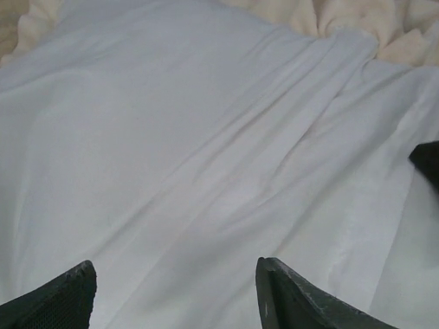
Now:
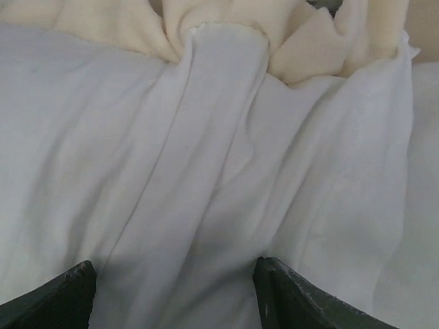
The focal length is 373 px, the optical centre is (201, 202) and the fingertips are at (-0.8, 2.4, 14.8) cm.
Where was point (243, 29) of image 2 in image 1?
[366, 33]
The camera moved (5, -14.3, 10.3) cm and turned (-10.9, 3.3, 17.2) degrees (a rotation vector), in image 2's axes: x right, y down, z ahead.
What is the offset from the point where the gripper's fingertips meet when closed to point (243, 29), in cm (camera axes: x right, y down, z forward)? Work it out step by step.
Match in image 1: (366, 33)
Lens distortion: small
Without the rotation = (366, 33) rotated by (10.9, -3.3, -17.2) degrees = (286, -101)
Parallax in y = -101 − 29 = -130 px
Pixels from centre = -101 − 202 = -303 px
Depth = (focal length × move down − pixels from centre × move ahead) / parallax = (373 × (-14.3) − (-303) × 10.3) / (-130) = (-5333.9 − (-3120.9)) / (-130) = -2213 / (-130) = 17.0 cm
Right of the camera = (x − centre x) × depth / focal length = (243 − 201) × 17.0 / 373 = 1.9 cm
Down from the camera = (y − centre y) × depth / focal length = (29 − 202) × 17.0 / 373 = -7.9 cm
Offset = (right, down, depth) − fingertips = (1.9, -7.9, 17.0) − (-0.8, 2.4, 14.8) = (2.7, -10.3, 2.2) cm
Between the fingers? no
